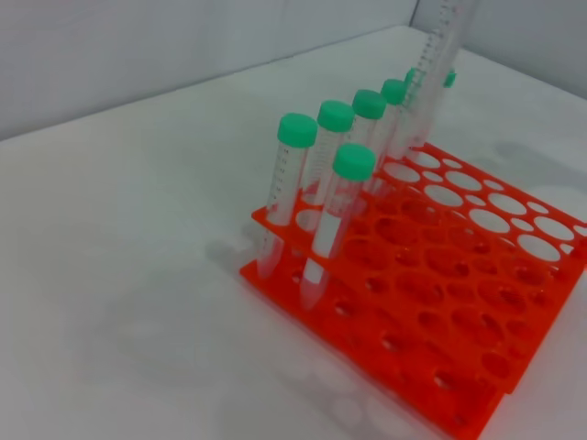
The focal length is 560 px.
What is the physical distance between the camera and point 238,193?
435mm

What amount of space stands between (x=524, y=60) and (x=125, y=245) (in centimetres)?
74.4

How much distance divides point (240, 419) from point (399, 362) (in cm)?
10.1

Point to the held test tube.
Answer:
(439,51)

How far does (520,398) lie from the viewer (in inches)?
13.32

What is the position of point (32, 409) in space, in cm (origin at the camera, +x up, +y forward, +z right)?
(-8.6, 26.0, -11.7)

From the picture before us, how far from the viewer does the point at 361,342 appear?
1.089ft

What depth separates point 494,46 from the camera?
2.911 ft

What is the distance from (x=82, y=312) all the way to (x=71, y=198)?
4.09 inches

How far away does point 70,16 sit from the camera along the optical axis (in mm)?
422

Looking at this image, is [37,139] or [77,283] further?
[37,139]

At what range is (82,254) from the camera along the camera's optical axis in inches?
13.56

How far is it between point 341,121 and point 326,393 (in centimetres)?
15.2

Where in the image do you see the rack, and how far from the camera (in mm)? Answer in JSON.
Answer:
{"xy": [439, 312], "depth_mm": 306}

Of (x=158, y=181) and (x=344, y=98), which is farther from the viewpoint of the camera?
(x=344, y=98)

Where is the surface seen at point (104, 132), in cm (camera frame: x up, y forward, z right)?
(7.4, 45.7, -14.9)

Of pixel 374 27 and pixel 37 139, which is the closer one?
pixel 37 139

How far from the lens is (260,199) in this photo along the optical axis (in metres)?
0.44

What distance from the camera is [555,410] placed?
0.34m
